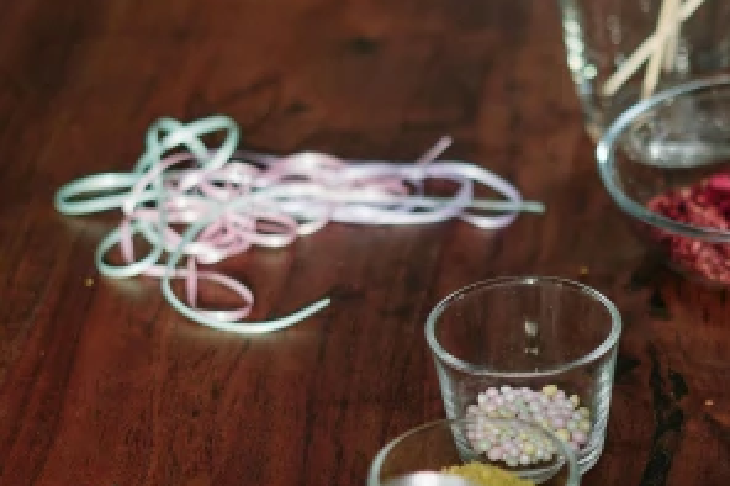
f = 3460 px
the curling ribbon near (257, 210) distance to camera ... 142.3 centimeters
